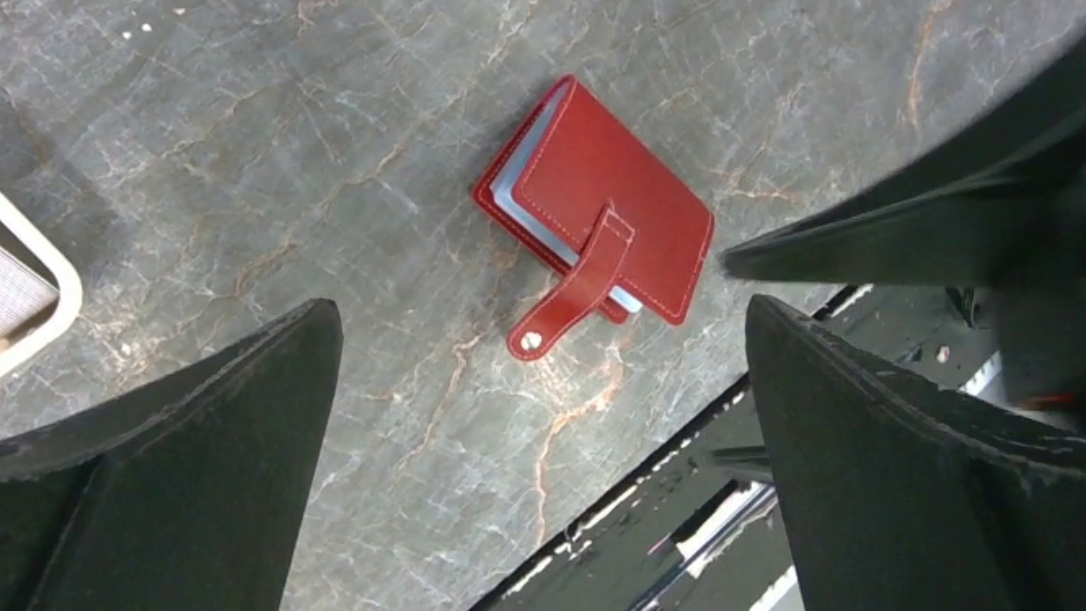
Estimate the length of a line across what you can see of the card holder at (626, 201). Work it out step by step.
True size ≈ 12.4 cm
Opposite edges: (560, 80), (621, 324)
Apparent size = sqrt((621 - 560)^2 + (324 - 80)^2) = 252 px
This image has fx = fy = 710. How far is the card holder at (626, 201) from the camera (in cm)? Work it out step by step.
Depth = focal length * true size / apparent size = 710 * 12.4 / 252 = 34.9 cm
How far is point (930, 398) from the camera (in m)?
0.090
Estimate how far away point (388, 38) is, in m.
0.305
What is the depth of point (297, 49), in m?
0.289
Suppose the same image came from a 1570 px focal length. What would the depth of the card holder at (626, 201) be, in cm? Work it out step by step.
Depth = focal length * true size / apparent size = 1570 * 12.4 / 252 = 77.3 cm
